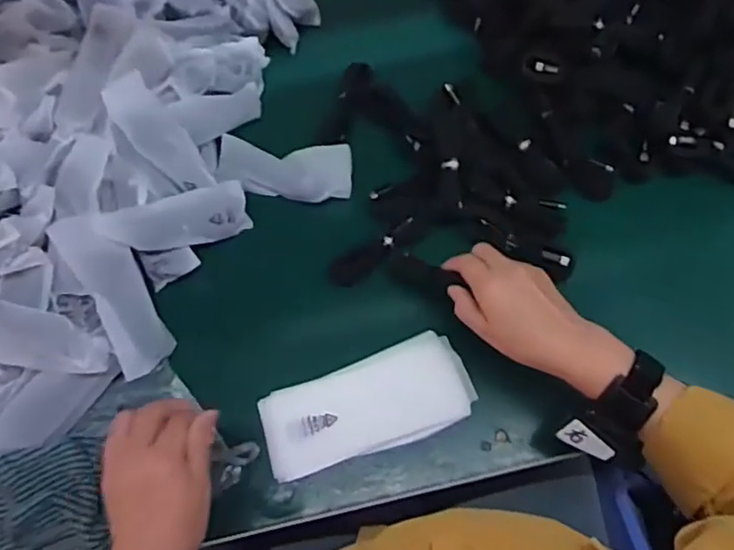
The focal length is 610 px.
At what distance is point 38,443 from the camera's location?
0.536m

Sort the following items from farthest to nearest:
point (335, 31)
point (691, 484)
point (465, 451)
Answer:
point (335, 31) → point (465, 451) → point (691, 484)

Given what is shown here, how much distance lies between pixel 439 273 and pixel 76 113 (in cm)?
38.2

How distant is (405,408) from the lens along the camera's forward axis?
1.777 feet

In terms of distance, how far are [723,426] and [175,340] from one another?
1.527 feet

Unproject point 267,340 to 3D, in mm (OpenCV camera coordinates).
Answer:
(-98, 64, 601)

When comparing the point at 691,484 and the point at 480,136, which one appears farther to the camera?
the point at 480,136

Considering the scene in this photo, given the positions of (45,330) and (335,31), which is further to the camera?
(335,31)

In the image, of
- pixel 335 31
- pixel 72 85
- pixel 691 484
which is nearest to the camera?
pixel 691 484

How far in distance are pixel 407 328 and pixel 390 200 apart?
131mm

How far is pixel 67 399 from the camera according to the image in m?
0.552

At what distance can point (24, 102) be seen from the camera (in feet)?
1.869

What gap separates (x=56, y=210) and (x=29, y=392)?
16.6 centimetres

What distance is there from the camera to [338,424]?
1.778 feet

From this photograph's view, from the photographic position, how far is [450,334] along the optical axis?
571mm

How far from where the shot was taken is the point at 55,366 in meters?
0.552

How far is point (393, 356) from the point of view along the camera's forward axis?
0.557m

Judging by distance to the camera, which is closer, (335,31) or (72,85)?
(72,85)

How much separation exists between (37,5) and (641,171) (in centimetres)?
63.9

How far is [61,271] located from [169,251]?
98 millimetres

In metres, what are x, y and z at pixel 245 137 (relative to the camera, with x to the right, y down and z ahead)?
(-0.131, -0.149, 0.661)

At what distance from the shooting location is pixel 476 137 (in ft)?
2.039

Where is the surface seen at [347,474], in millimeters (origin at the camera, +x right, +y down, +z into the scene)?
(-17, 173, 529)
